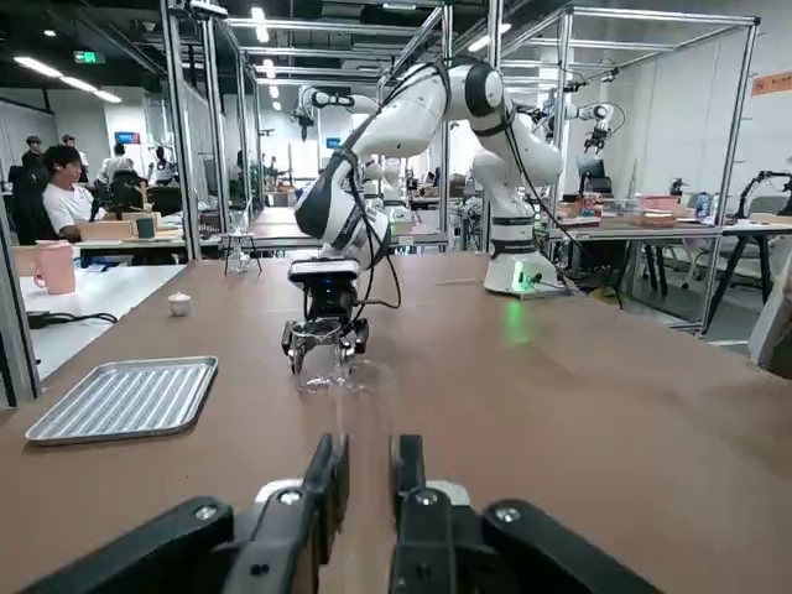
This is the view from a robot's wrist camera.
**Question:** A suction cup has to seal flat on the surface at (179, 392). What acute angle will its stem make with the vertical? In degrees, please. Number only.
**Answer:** 1

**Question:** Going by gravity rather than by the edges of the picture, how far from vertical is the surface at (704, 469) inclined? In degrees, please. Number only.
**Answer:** 90

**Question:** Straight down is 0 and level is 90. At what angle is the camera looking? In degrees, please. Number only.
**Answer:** 76

